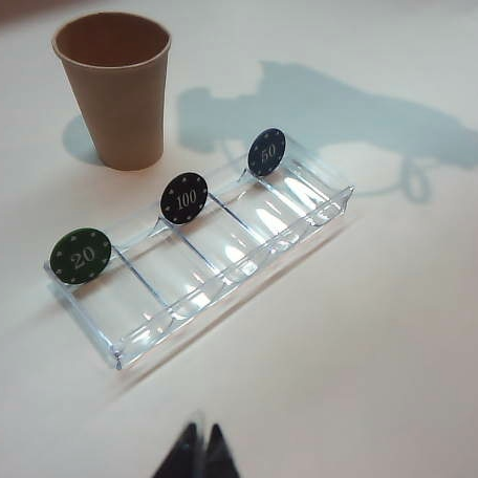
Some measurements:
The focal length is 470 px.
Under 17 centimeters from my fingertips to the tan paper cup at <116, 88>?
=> no
